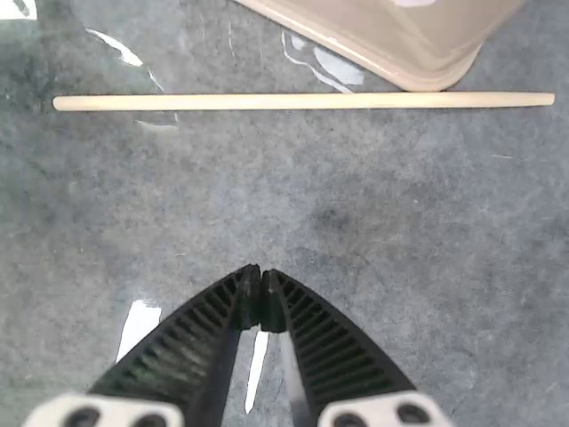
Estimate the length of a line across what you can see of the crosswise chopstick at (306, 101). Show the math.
Actual span ≈ 19.9 cm
Opposite edges: (52, 104), (554, 99)
Span in pixels = √((554 - 52)² + (104 - 99)²) = 502 px
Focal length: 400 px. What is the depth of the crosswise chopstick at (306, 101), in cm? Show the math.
Distance = focal length × actual span / span in pixels = 400 × 19.9 / 502 = 15.9 cm
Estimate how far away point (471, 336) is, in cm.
15.6
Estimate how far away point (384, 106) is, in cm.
15.7
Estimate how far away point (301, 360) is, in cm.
8.9
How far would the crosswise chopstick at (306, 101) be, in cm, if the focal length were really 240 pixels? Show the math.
Distance = focal length × actual span / span in pixels = 240 × 19.9 / 502 = 9.5 cm
